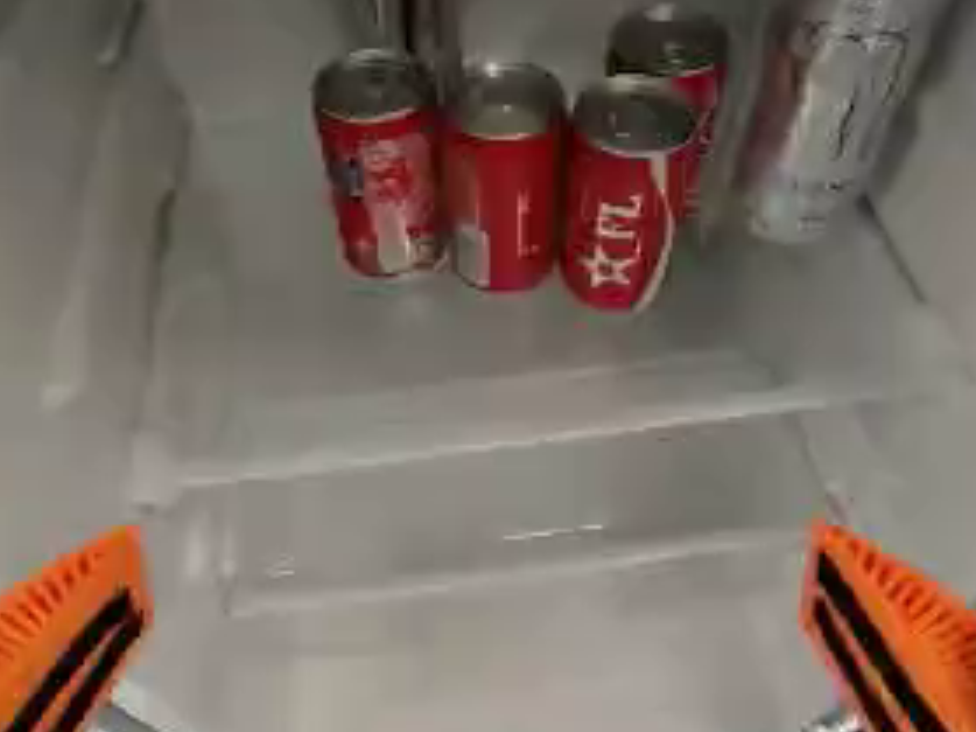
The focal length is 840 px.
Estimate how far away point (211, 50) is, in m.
0.501
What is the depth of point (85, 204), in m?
0.360
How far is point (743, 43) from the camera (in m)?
0.526
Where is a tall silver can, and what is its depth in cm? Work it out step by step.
Location: (844, 82)
Edges: (779, 46), (907, 100)
Apparent span = sqrt((907 - 779)^2 + (100 - 46)^2) = 139 px
Actual span ≈ 6.2 cm
Distance from the camera = focal length * actual span / apparent span = 840 * 6.2 / 139 = 37.5 cm
